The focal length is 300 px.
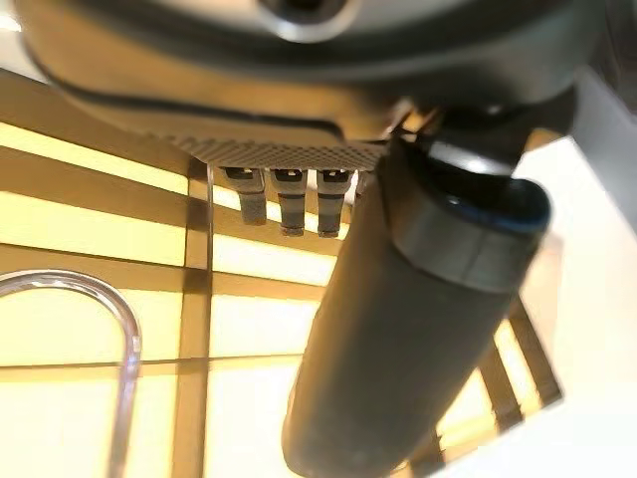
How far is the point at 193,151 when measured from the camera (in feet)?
0.242

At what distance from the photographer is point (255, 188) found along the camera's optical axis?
5.80 inches

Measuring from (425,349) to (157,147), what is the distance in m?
0.676

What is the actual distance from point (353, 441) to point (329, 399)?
1.6 cm

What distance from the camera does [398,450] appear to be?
3.13 inches

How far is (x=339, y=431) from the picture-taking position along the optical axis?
0.079 m

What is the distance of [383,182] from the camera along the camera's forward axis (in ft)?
0.182

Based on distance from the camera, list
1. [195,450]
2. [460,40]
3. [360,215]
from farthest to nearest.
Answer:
[195,450] → [360,215] → [460,40]

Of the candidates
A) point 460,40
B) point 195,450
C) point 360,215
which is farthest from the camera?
point 195,450

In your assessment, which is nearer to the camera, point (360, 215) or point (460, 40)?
point (460, 40)

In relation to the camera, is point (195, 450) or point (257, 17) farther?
point (195, 450)

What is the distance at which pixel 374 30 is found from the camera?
39mm

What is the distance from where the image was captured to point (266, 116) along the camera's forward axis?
5.1 cm

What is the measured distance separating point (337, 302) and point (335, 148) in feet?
0.111

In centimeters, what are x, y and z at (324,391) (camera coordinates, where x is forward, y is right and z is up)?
(7.4, -0.2, -3.4)

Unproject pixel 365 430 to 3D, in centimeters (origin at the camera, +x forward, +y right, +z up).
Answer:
(7.6, 0.8, -4.5)

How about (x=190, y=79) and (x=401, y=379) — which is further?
(x=401, y=379)

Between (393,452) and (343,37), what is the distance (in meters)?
0.091

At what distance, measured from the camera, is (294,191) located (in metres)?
0.165

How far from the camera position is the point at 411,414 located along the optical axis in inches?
2.80

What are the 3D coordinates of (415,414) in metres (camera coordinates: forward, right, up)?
(0.071, 0.019, -0.038)

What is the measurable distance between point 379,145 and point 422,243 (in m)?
0.023
